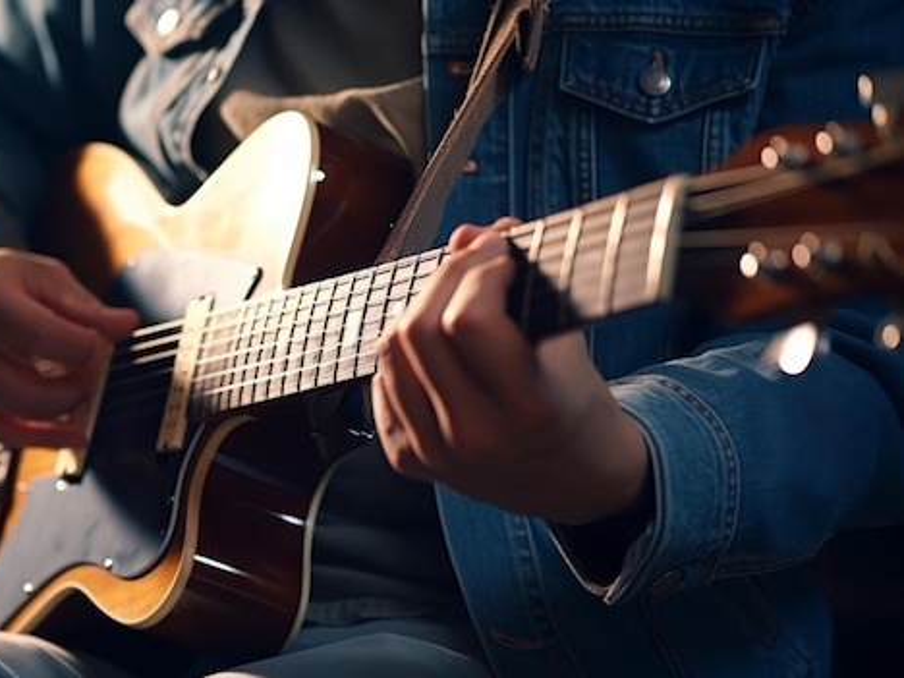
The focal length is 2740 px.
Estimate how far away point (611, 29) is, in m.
2.052
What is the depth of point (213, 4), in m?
2.415
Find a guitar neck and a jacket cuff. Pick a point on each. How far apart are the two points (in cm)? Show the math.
Guitar neck: pixel (367, 298), depth ≈ 187.8 cm
Jacket cuff: pixel (671, 499), depth ≈ 177.0 cm
Difference across the image ≈ 23.4 cm
Depth difference = 187.8 - 177.0 = 10.8 cm
Straight-line distance = sqrt(difference across the image^2 + depth difference^2) = sqrt(23.4^2 + 10.8^2) = 25.8 cm
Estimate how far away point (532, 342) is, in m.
1.669
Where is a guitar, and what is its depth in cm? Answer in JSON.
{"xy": [290, 337], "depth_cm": 195.8}
